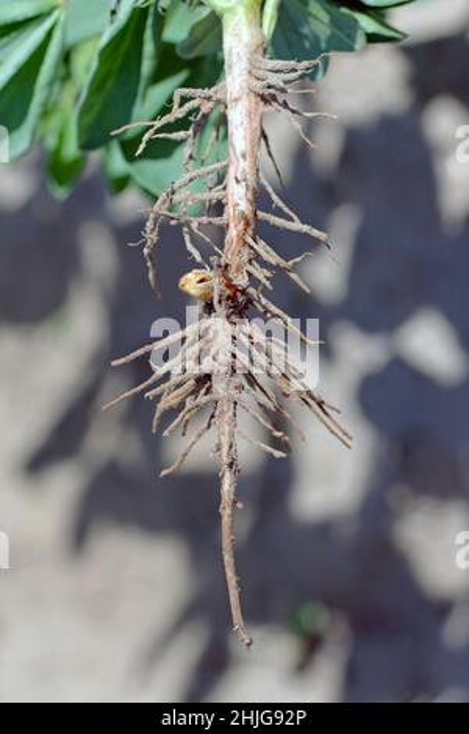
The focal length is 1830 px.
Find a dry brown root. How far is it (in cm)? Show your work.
Position in the image: (238, 285)
Opposite edges: (233, 50), (243, 641)
Size in the image = √((243 - 233)² + (641 - 50)²) = 591 px
Real size ≈ 13.5 cm
Depth = focal length × real size / size in the image = 1830 × 13.5 / 591 = 41.8 cm
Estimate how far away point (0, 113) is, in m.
0.455
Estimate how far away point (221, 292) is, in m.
0.411
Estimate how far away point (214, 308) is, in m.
0.412
